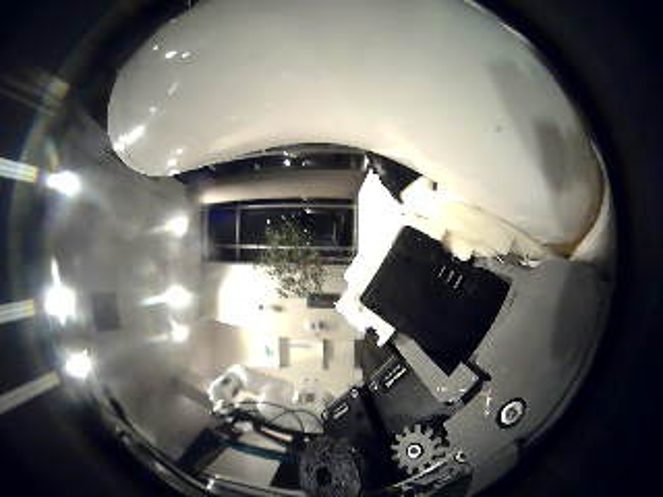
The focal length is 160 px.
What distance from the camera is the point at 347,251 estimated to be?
385.7 centimetres

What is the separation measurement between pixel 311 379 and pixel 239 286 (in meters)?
2.693

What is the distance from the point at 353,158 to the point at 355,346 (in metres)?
4.058

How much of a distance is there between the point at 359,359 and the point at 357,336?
0.557 metres

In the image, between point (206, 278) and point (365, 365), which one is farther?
point (206, 278)

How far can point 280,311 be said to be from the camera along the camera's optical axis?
3.179 meters

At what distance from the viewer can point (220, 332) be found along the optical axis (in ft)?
10.057

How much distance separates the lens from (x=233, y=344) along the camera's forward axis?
303.5 centimetres

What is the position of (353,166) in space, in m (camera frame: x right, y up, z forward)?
(0.491, 1.608, 3.022)

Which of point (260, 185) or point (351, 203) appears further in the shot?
point (351, 203)

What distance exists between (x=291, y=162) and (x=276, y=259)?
6.594 feet

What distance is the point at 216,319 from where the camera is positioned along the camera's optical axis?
300.2 centimetres

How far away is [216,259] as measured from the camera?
11.539ft

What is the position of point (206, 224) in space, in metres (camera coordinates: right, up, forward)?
(-3.176, 0.520, 3.400)

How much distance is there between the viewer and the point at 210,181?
2.670 m

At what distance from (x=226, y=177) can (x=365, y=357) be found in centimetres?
452.1

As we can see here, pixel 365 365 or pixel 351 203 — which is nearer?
pixel 365 365

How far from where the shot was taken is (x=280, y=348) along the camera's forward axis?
3.060 m

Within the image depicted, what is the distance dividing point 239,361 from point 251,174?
4.280 metres

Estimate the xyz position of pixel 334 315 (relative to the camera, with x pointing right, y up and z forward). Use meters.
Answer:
(0.113, -1.532, 3.224)

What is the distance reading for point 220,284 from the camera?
127.31 inches
